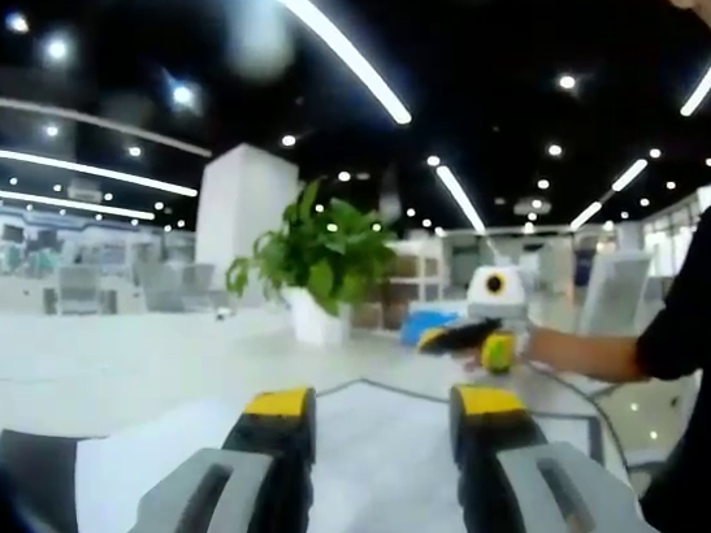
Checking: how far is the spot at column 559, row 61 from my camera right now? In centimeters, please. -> 125.8 cm
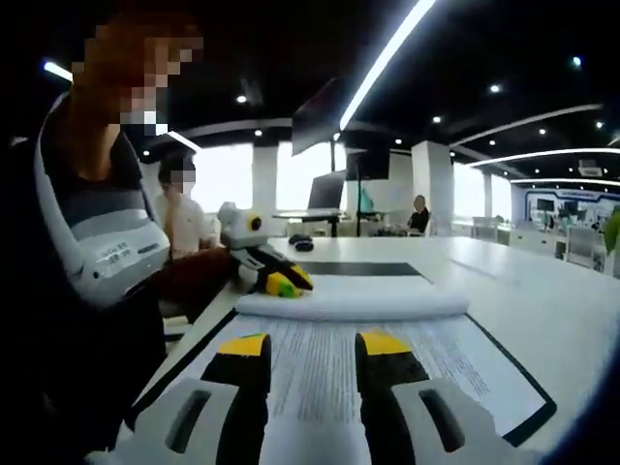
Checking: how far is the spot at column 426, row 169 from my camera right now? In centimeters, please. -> 396.2 cm
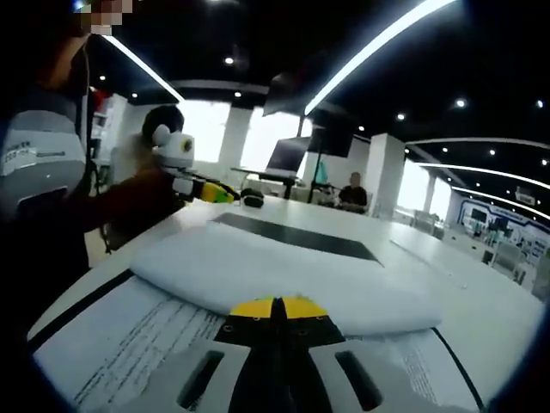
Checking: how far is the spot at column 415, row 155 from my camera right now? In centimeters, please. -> 425.3 cm
